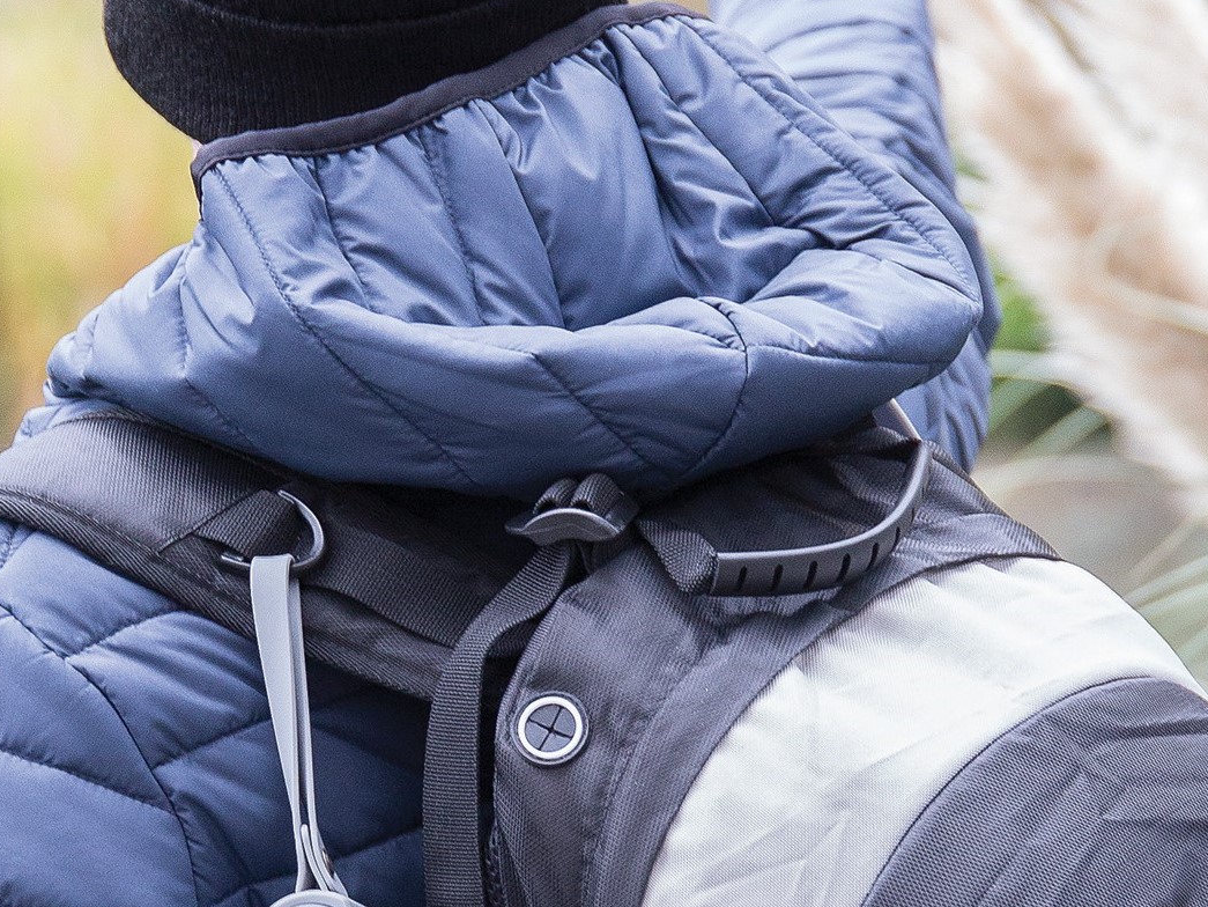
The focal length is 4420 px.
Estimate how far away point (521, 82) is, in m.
1.474
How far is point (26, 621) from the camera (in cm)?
141.0
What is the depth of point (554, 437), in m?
1.409
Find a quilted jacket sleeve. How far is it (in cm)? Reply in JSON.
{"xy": [854, 48], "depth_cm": 175.8}
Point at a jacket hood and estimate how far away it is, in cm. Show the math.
Location: (539, 278)
Edges: (59, 351), (960, 238)
Apparent size = sqrt((960 - 59)^2 + (351 - 238)^2) = 908 px
Physical size: about 29.6 cm
Depth = focal length * physical size / apparent size = 4420 * 29.6 / 908 = 144.1 cm
